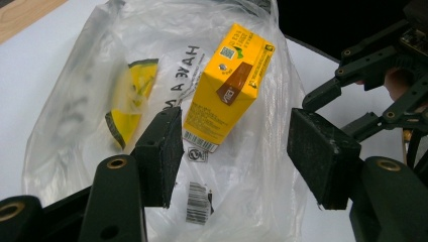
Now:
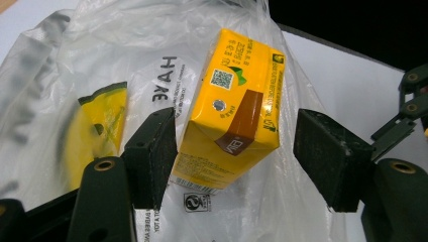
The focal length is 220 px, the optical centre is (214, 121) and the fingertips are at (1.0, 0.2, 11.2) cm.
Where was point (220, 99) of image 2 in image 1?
[224, 63]
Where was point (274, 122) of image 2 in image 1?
[256, 83]
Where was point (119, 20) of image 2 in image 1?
[160, 9]
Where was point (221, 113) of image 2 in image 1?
[223, 71]
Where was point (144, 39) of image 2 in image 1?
[176, 28]
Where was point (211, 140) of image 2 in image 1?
[214, 90]
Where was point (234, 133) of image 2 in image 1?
[229, 84]
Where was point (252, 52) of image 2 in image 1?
[251, 41]
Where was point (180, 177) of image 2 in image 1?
[188, 131]
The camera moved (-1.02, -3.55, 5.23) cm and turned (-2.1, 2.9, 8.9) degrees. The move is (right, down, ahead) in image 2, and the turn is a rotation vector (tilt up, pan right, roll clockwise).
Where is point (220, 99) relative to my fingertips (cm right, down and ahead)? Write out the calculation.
Same point in image 1: (224, 63)
Lens distortion: small
Without the rotation = (224, 63) rotated by (2.1, -2.9, -8.9) degrees = (203, 54)
Disparity in y = 54 − 99 = -45 px
Pixels from centre = 54 − 121 = -67 px
Depth = (focal length × move down − pixels from centre × move ahead) / disparity = (220 × (-3.55) − (-67) × 5.23) / (-45) = (-781 − (-350.41)) / (-45) = -430.59 / (-45) = 9.6 cm
Right of the camera = (x − centre x) × depth / focal length = (220 − 214) × 9.6 / 220 = 0.3 cm
Down from the camera = (y − centre y) × depth / focal length = (99 − 121) × 9.6 / 220 = -1.0 cm
From the fingertips = (right, down, depth) − fingertips = (0.3, -1.0, 9.6) − (1.0, 0.2, 11.2) = (-0.7, -1.2, -1.6) cm
Would closing now pinch that exact spot? maybe
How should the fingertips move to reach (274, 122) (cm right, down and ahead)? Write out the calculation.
Same point in image 1: (256, 83)
Lens distortion: small
Without the rotation = (256, 83) rotated by (2.1, -2.9, -8.9) degrees = (238, 70)
Disparity in y = 70 − 122 = -52 px
Pixels from centre = 70 − 121 = -51 px
Depth = (focal length × move down − pixels from centre × move ahead) / disparity = (220 × (-3.55) − (-51) × 5.23) / (-52) = (-781 − (-266.73)) / (-52) = -514.27 / (-52) = 9.9 cm
Right of the camera = (x − centre x) × depth / focal length = (274 − 214) × 9.9 / 220 = 2.7 cm
Down from the camera = (y − centre y) × depth / focal length = (122 − 121) × 9.9 / 220 = 0.0 cm
From the fingertips = (right, down, depth) − fingertips = (2.7, 0.0, 9.9) − (1.0, 0.2, 11.2) = (1.7, -0.2, -1.3) cm
Would closing now pinch that exact spot? yes
